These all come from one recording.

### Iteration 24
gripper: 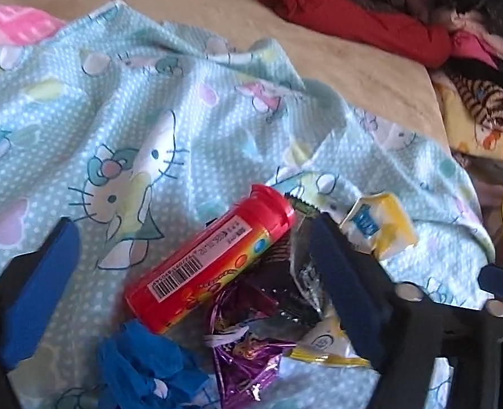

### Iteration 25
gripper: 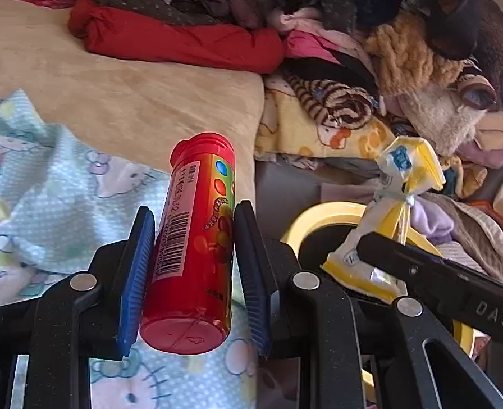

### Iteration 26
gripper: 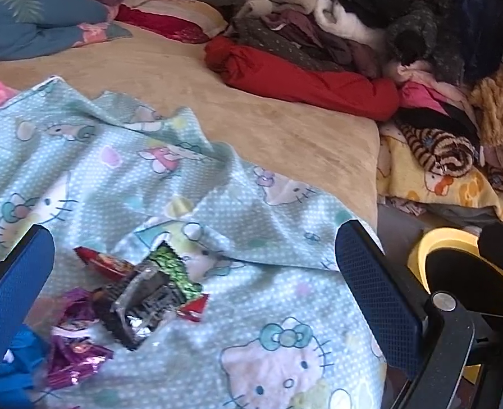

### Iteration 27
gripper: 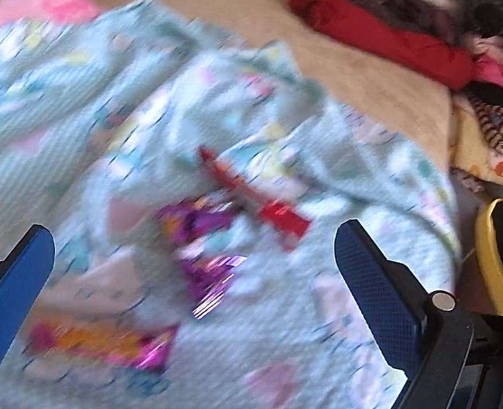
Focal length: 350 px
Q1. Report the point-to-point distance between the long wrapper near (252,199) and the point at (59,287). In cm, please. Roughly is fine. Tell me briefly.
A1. About 15 cm apart.

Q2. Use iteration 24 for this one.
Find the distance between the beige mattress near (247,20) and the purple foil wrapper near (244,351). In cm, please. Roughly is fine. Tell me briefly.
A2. roughly 64 cm

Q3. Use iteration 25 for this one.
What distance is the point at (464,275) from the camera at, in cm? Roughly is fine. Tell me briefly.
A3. Maybe 14 cm.

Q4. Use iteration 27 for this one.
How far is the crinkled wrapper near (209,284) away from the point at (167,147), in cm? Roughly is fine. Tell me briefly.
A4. About 14 cm.

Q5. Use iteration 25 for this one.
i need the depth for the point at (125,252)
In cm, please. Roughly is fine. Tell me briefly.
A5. It's 9 cm away.

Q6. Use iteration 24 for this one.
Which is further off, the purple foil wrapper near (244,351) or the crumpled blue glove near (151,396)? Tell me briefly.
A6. The purple foil wrapper is further.

